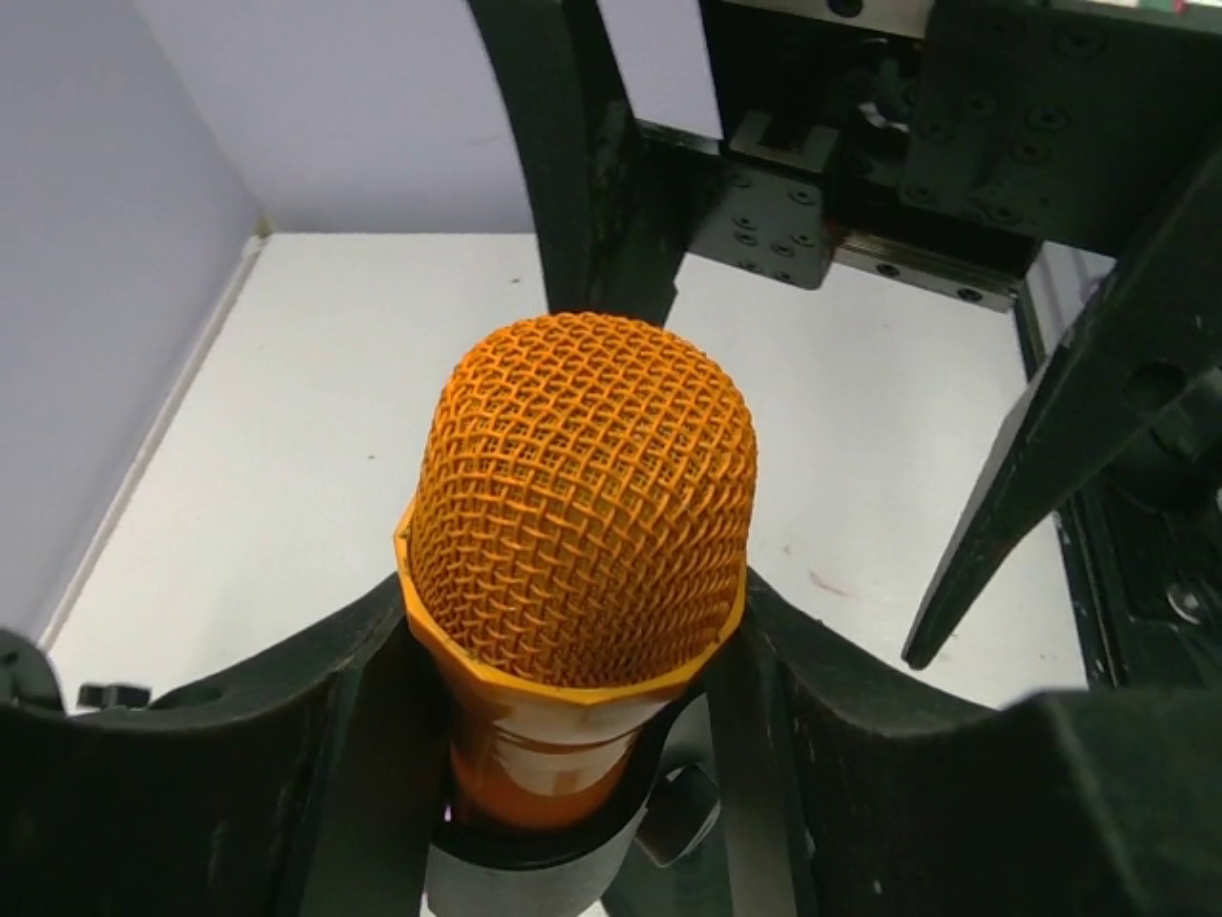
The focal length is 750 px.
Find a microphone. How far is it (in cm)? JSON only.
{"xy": [569, 535], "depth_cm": 9.2}
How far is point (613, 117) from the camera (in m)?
0.144
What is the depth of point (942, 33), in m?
0.107
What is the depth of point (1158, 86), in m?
0.100
